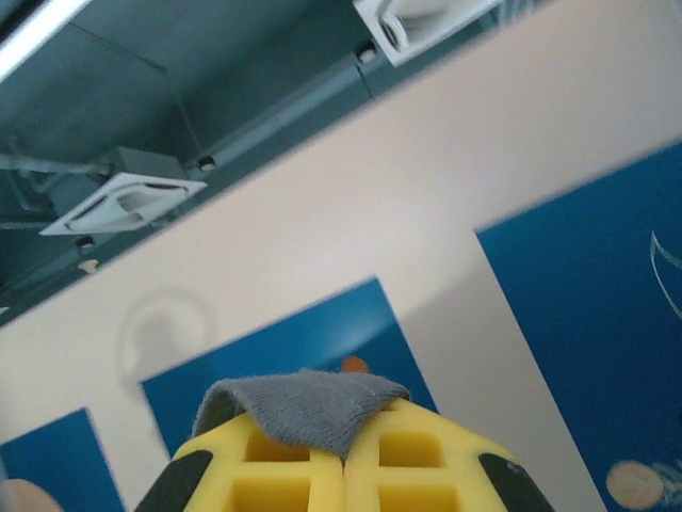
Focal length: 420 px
Q1. Which is closer: pixel (303, 350), pixel (271, 62)? Answer in JSON.
A1. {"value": "pixel (303, 350)"}

Q2. Can you tell how far pixel (173, 121) is from the camera? Use millimetres. Answer in JSON.
A2. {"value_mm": 3345}

Q3. I'd like the distance from the camera to pixel (517, 385). Use millimetres. Answer in JSON.
A3. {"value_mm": 462}

Q4. How far are pixel (173, 121) and pixel (183, 36) from each other? Use millimetres. Answer in JSON.
A4. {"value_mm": 757}

Q5. Which is closest to the camera between pixel (428, 456) and pixel (183, 36)? Answer in JSON.
A5. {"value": "pixel (428, 456)"}

Q6. Looking at this photo, what's the depth of pixel (510, 204)? Use millimetres. Answer in JSON.
A6. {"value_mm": 453}

